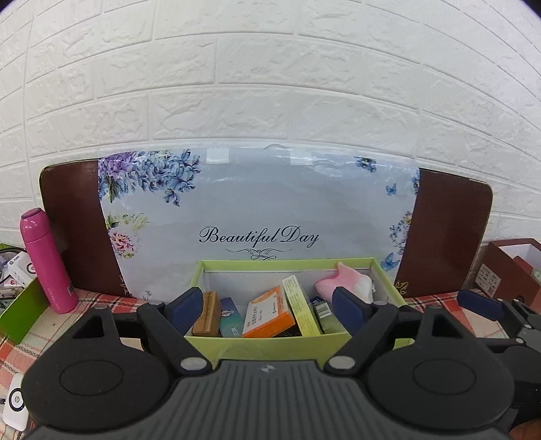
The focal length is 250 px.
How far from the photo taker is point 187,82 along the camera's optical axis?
0.284m

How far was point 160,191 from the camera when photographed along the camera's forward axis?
0.324 meters

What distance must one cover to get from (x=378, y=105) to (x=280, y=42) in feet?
0.530

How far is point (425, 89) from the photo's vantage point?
28.4 centimetres

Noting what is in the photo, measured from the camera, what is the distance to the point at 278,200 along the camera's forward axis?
13.27 inches

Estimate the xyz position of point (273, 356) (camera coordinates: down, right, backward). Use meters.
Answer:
(0.137, 0.007, -0.245)

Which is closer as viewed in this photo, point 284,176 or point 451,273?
point 284,176

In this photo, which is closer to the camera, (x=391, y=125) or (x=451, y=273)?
(x=391, y=125)

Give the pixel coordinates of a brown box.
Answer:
(511, 271)

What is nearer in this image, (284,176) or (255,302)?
(284,176)

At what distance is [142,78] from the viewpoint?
0.275 meters

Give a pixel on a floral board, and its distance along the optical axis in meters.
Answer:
(260, 217), 0.347 meters

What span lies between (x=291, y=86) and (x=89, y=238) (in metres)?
0.402

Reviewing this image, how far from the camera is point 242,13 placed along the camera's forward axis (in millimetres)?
242

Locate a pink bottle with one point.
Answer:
(46,261)

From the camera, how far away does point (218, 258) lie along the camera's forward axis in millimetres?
377

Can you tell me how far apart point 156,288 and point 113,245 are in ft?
0.347

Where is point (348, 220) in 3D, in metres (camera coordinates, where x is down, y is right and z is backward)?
(-0.013, 0.119, -0.351)

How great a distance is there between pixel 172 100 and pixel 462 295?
0.417 m

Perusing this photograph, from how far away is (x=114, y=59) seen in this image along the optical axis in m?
0.256

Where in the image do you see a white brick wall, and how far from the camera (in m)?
(271, 85), 0.291 m
